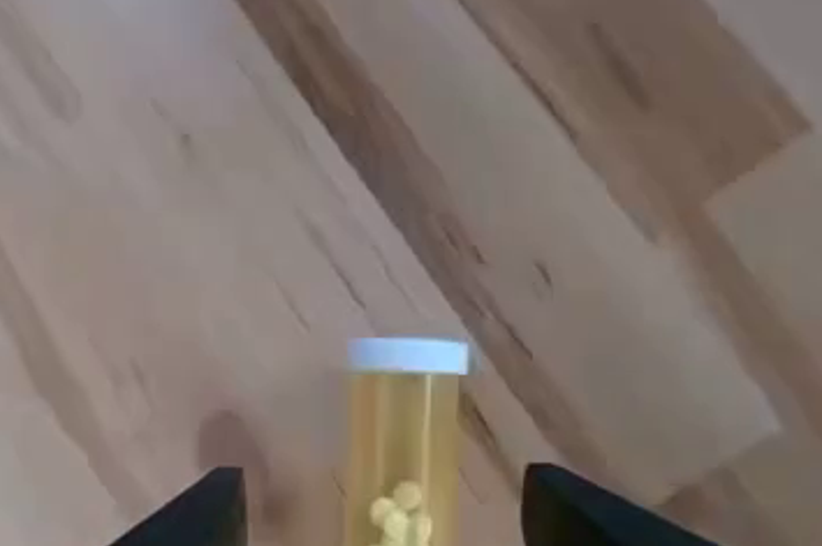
lateral move to align with the yellow medicine bottle at x=406, y=493: 0.8 cm to the right.
end effector to the yellow medicine bottle at x=406, y=493 axial: 5.3 cm.
the yellow medicine bottle at x=406, y=493 offset above or below gripper aim (wrist camera): 3.1 cm down.
